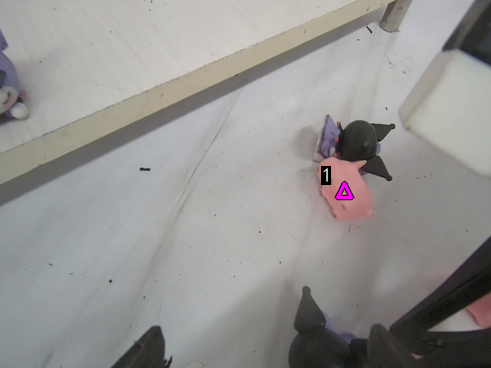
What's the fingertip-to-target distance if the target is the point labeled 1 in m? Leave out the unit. 0.112
